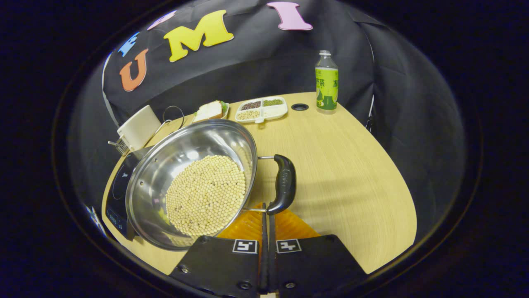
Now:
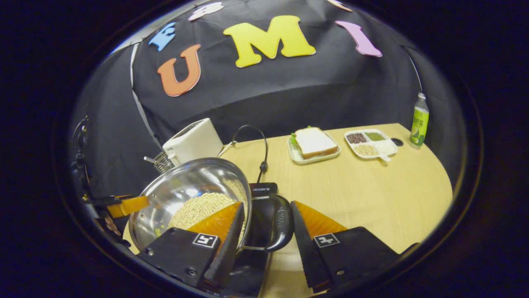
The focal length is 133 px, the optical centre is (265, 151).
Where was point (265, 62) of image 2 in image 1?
[190, 54]
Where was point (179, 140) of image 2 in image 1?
[123, 126]
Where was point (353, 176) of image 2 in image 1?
hidden
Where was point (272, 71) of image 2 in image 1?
[195, 60]
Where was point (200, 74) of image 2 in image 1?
[146, 72]
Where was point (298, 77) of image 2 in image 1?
[214, 61]
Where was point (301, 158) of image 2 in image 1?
hidden
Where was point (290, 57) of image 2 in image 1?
[211, 46]
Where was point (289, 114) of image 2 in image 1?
[209, 93]
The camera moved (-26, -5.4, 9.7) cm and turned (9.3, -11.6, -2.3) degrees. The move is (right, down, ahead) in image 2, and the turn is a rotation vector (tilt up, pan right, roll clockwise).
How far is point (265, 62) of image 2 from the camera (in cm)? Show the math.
Same point in image 1: (190, 54)
Lens distortion: too large to triangulate
Depth ~ 45.8 cm
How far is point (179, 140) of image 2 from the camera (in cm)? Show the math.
Same point in image 1: (123, 126)
Lens distortion: too large to triangulate
Depth ~ 33.6 cm
